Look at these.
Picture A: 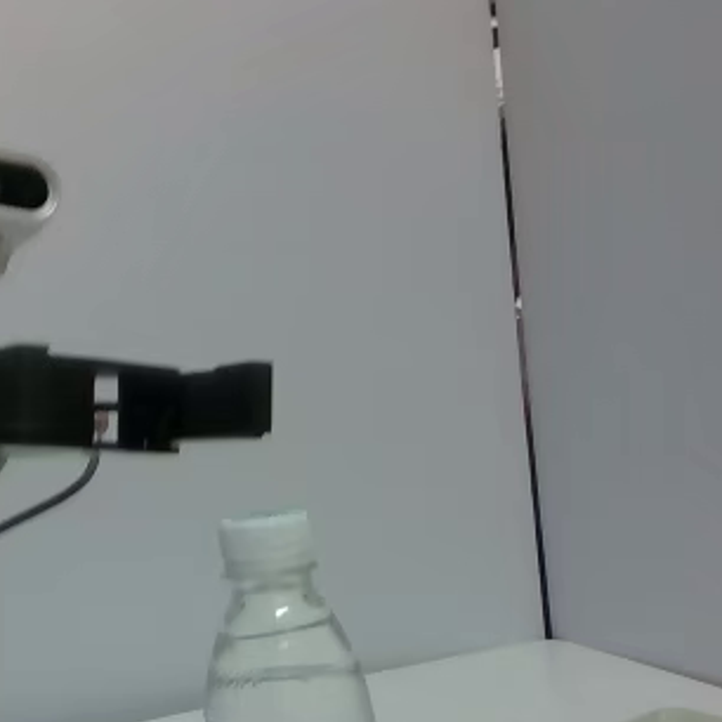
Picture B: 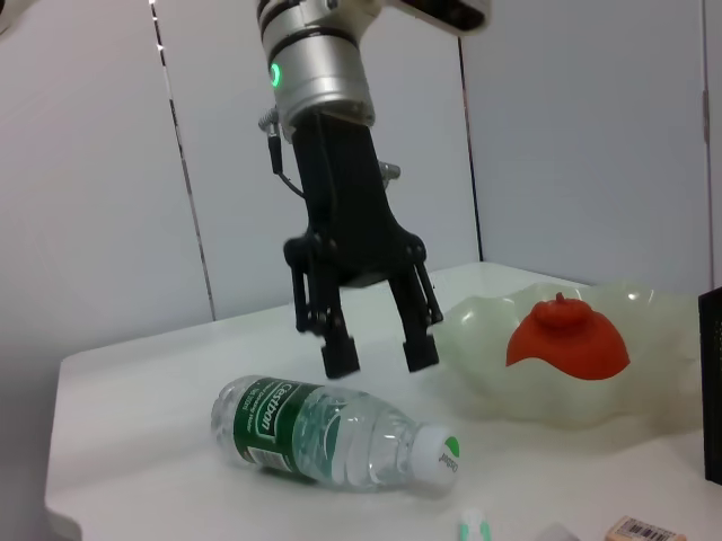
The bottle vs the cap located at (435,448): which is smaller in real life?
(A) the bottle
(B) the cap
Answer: B
